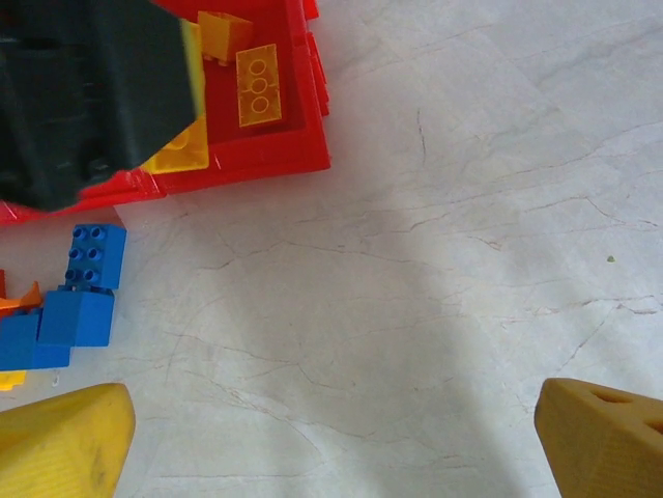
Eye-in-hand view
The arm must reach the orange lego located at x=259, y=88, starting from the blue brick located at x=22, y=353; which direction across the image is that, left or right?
Right
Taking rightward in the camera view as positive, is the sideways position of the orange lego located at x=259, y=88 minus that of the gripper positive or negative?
Negative
